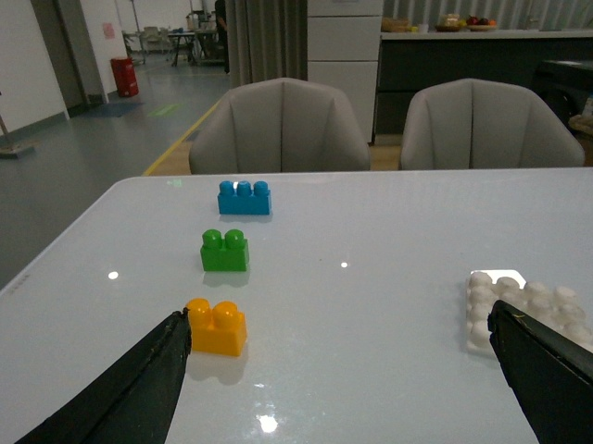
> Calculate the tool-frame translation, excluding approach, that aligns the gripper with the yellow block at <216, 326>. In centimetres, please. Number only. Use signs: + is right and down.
-9.4, +22.0
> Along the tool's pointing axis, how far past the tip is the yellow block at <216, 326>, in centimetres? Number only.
21.1
